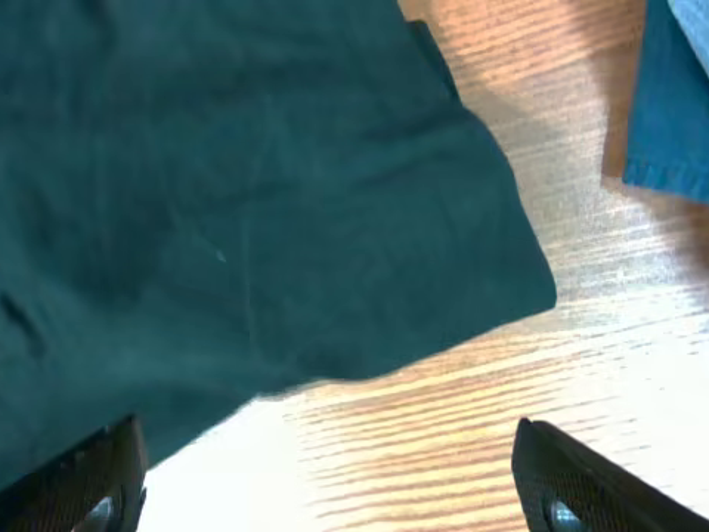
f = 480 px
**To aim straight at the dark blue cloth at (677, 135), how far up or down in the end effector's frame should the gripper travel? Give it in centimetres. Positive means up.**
4.0

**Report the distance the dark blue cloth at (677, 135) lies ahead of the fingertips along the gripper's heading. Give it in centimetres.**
11.9

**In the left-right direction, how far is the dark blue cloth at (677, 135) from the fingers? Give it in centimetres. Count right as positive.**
13.1

